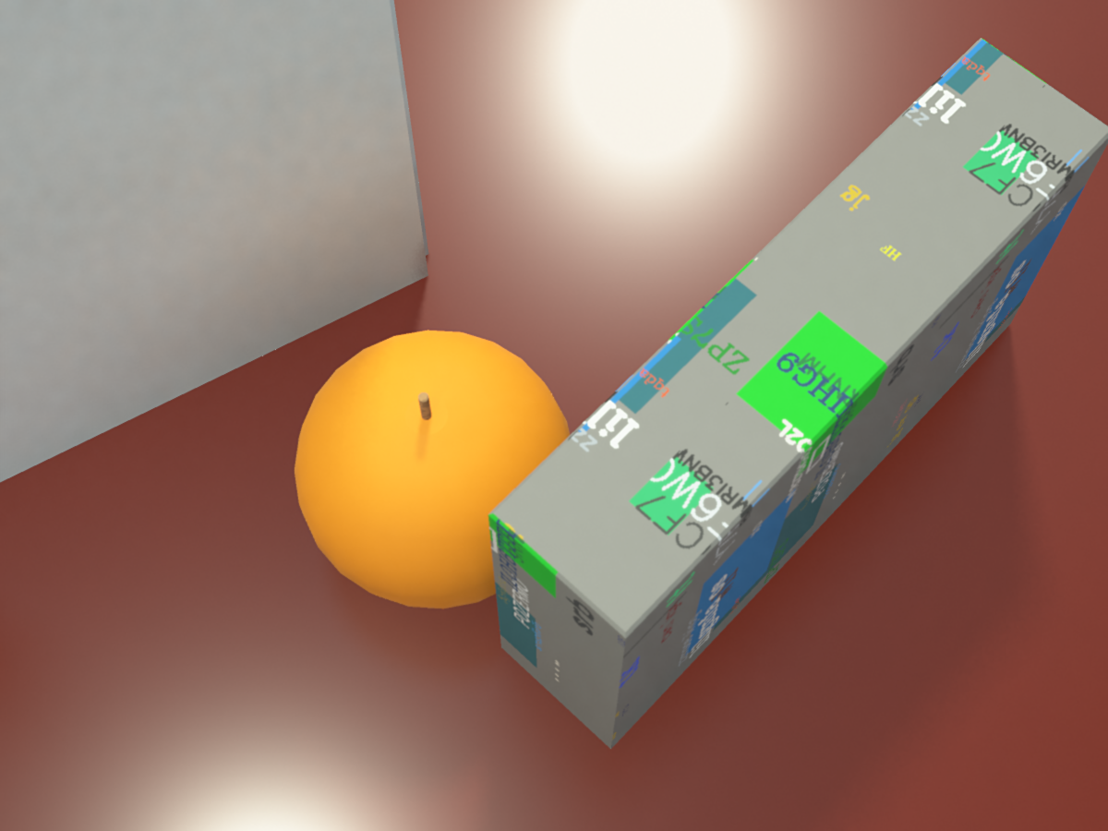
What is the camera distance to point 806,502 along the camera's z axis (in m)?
0.399

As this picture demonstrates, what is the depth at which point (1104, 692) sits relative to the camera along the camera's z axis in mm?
428

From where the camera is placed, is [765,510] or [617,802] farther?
[617,802]

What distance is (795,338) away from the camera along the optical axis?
361 mm

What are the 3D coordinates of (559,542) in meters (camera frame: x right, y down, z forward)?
(0.001, 0.026, 0.341)

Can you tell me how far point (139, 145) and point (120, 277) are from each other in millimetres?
48

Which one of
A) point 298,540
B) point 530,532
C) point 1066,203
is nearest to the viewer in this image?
point 530,532

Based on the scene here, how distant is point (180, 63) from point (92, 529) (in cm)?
15.2

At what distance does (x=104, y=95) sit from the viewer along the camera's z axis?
1.132 feet

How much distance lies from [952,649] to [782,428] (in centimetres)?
11.5

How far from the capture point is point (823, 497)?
414mm

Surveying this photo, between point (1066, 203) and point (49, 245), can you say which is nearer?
point (49, 245)

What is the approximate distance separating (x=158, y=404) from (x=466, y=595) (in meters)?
0.117

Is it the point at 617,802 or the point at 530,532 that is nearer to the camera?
the point at 530,532

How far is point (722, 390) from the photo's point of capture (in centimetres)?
35.6

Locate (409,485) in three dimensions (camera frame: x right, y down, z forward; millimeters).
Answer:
(-34, 16, 385)

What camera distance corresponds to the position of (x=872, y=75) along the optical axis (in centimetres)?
51.0

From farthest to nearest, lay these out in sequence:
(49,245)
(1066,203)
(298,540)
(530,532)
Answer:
(298,540), (1066,203), (49,245), (530,532)

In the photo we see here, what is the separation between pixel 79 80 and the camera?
337 mm

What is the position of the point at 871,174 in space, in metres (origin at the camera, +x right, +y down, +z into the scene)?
(0.073, -0.055, 0.379)

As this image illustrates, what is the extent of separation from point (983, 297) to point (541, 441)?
0.113m

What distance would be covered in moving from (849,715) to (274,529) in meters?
0.161

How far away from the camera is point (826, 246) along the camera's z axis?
1.217 feet
